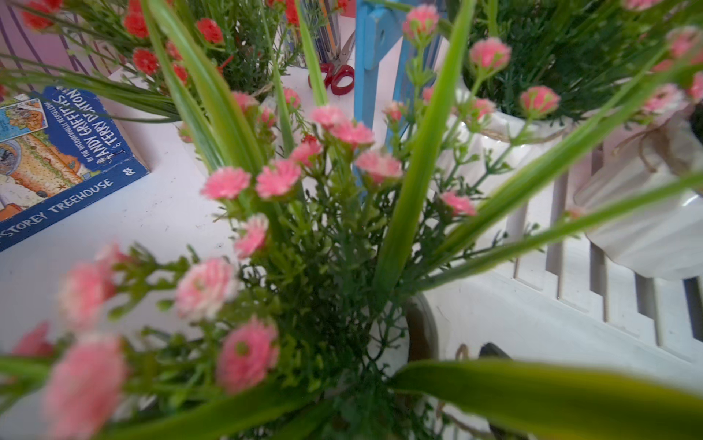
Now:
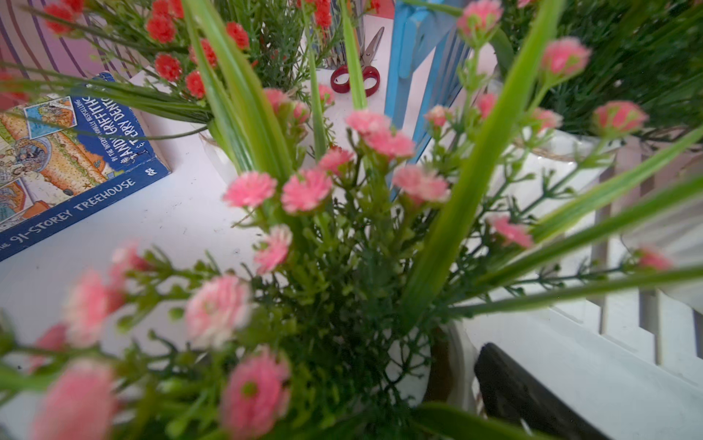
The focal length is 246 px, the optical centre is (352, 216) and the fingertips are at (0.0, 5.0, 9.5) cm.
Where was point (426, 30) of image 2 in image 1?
[386, 26]
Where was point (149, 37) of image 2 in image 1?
[126, 32]
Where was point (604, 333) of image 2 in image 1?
[560, 298]
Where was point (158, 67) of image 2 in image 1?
[136, 61]
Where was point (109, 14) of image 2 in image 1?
[86, 11]
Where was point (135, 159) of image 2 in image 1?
[112, 159]
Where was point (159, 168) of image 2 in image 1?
[137, 167]
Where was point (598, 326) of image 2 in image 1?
[555, 292]
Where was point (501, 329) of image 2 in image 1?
[473, 304]
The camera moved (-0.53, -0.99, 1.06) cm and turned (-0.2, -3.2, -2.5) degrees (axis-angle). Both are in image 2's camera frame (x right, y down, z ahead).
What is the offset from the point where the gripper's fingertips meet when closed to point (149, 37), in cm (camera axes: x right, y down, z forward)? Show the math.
Match in image 1: (126, 32)
Lens distortion: small
Without the rotation = (126, 32) rotated by (0.2, 3.2, 2.5) degrees = (157, 30)
Parallax in x = 157 - 149 = 8 px, too small to triangulate
Depth by eye ≈ 9.7 cm
Right of the camera ≈ -8.0 cm
Down from the camera ≈ -6.6 cm
From the fingertips = (right, down, depth) - fingertips = (-8.0, -6.6, 9.7) - (0.0, 5.0, 9.5) = (-8.0, -11.6, 0.2) cm
Between the fingers? no
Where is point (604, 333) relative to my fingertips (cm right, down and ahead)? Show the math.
Match in image 1: (560, 298)
Lens distortion: small
Without the rotation = (560, 298) rotated by (0.2, 3.2, 2.5) degrees = (580, 311)
Parallax in x = 580 - 604 = -24 px
Pixels from centre = 580 - 352 = 228 px
Depth = (focal length · move right - pixels from centre · move ahead) / parallax = (246 · (-0.53) - 228 · 1.06) / (-24) = (-130.38 - 241.68) / (-24) = -372.06 / (-24) = 15.5 cm
Right of the camera ≈ 15.9 cm
Down from the camera ≈ 7.0 cm
From the fingertips = (right, down, depth) - fingertips = (15.9, 7.0, 15.5) - (0.0, 5.0, 9.5) = (15.9, 2.0, 6.0) cm
Between the fingers? no
